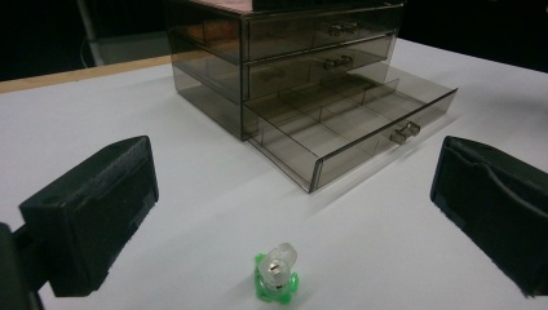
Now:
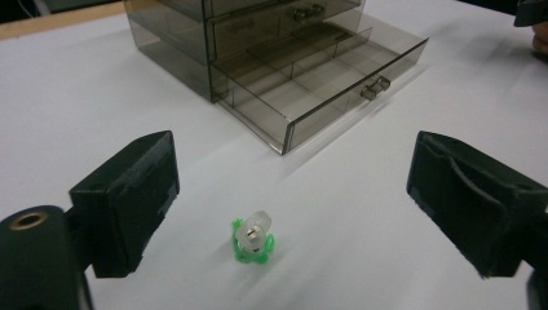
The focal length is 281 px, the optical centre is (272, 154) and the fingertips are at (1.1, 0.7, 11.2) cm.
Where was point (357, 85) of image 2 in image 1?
[386, 128]
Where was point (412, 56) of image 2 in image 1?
[441, 105]
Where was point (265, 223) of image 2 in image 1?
[290, 257]
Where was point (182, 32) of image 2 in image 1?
[221, 77]
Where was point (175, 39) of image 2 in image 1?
[213, 82]
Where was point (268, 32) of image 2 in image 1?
[299, 78]
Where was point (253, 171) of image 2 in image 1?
[279, 207]
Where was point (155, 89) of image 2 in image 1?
[189, 127]
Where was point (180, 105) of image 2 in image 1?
[210, 142]
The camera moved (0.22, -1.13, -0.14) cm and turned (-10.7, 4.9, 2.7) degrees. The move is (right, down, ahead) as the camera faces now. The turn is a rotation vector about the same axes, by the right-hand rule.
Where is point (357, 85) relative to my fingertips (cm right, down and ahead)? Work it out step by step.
Match in image 1: (386, 128)
Lens distortion: small
Corrected for the turn = (386, 128) rotated by (10.7, -4.9, -2.7) degrees = (360, 70)
Disparity in y = 70 - 85 = -15 px
Pixels from centre = 70 - 154 = -84 px
Depth = (focal length * move down - pixels from centre * move ahead) / disparity = (281 * (-1.13) - (-84) * (-0.14)) / (-15) = (-317.53 - 11.76) / (-15) = -329.29 / (-15) = 22.0 cm
Right of the camera = (x - centre x) * depth / focal length = (357 - 272) * 22.0 / 281 = 6.7 cm
Down from the camera = (y - centre y) * depth / focal length = (85 - 154) * 22.0 / 281 = -5.4 cm
From the fingertips = (right, down, depth) - fingertips = (6.7, -5.4, 22.0) - (1.1, 0.7, 11.2) = (5.6, -6.1, 10.8) cm
Would the fingertips close on that exact spot? no
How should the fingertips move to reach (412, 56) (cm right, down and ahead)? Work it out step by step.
Match in image 1: (441, 105)
Lens distortion: small, but the shift is too small to rely on once the turn is undone
Depth: about 29.2 cm
Right of the camera: about 14.7 cm
Down from the camera: about -10.3 cm
From the fingertips = (right, down, depth) - fingertips = (14.7, -10.3, 29.2) - (1.1, 0.7, 11.2) = (13.6, -11.0, 18.0) cm
Would the fingertips close on that exact spot? no
